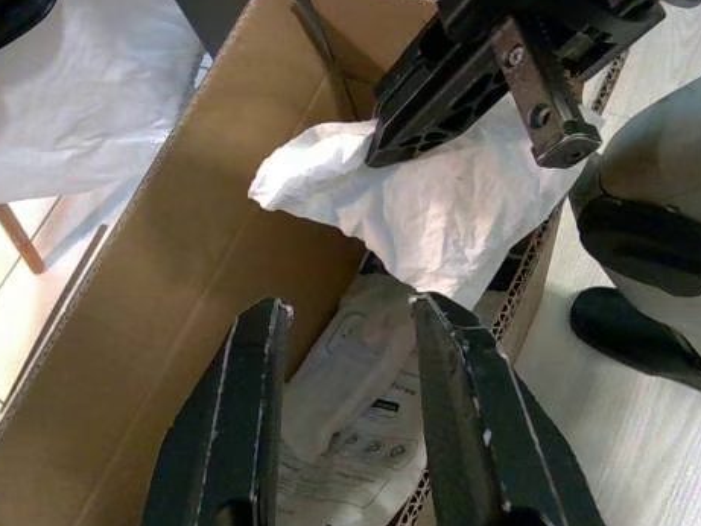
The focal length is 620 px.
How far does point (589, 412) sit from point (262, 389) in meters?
0.61

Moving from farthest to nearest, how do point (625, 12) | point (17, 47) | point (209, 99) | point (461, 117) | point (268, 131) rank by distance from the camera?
point (17, 47)
point (268, 131)
point (209, 99)
point (461, 117)
point (625, 12)

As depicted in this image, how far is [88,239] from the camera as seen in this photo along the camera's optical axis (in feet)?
2.84

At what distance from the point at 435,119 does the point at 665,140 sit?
0.507ft

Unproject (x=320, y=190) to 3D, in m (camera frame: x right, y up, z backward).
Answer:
(-0.012, 0.028, -0.240)

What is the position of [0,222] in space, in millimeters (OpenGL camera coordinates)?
(-473, 54, -803)

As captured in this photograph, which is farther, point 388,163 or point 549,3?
point 388,163

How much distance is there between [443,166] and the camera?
0.24 meters

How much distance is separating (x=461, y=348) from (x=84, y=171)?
63.3 cm

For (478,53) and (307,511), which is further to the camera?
(307,511)

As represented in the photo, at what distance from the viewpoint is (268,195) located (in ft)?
0.76

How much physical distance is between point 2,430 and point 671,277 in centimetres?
36.3

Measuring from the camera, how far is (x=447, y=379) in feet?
0.29

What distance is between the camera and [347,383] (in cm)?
52.6

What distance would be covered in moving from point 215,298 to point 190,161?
0.10 m

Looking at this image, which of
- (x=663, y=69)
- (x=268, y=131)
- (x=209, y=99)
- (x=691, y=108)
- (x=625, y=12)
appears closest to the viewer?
(x=625, y=12)

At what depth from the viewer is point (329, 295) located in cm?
59.0

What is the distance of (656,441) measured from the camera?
0.60m

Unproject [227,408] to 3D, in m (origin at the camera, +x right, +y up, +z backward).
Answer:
(-0.015, -0.018, -0.075)

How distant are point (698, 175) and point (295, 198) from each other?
189 mm

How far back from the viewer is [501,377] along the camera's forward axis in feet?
0.27

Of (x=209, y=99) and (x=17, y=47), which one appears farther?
(x=17, y=47)

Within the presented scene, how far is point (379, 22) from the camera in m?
0.37
